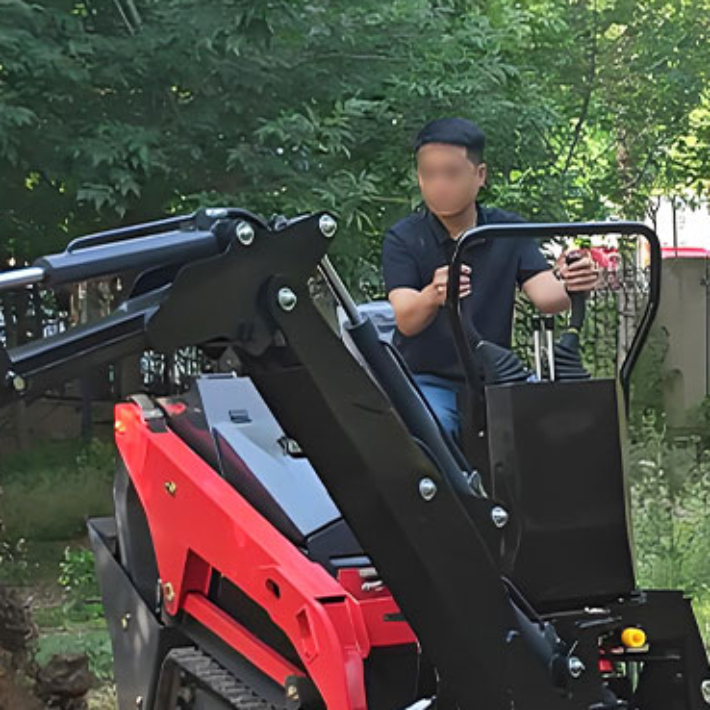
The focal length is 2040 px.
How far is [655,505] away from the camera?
1110 centimetres

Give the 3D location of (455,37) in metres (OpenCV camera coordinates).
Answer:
(0.59, -1.86, 12.13)

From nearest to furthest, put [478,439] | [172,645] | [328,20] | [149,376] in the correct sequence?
[478,439] < [172,645] < [149,376] < [328,20]

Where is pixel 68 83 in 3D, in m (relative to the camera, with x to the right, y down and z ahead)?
(-1.53, -1.44, 11.04)

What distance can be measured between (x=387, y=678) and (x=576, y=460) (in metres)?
0.79

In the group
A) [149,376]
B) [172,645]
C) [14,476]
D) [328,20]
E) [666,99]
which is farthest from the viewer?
[666,99]

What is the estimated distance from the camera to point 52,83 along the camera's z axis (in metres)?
11.0

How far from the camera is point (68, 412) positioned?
57.0 feet

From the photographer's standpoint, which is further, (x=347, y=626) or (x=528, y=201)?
(x=528, y=201)

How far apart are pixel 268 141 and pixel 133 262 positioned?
7180mm

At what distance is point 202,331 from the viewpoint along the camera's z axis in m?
4.41

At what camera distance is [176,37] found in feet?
35.8

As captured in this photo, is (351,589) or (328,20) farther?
(328,20)

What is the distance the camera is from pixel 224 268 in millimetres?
4434

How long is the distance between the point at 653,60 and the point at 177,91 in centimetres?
789

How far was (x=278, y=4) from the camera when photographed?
1097 cm

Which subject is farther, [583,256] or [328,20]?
[328,20]

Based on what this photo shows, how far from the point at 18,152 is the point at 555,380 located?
6159mm

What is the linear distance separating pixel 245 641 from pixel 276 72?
19.3 ft

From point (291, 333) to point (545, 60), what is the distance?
12.7 meters

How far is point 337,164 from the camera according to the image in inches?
455

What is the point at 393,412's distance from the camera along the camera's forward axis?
474 cm

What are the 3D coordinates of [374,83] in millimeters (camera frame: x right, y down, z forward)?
(109, -1503, 11478)
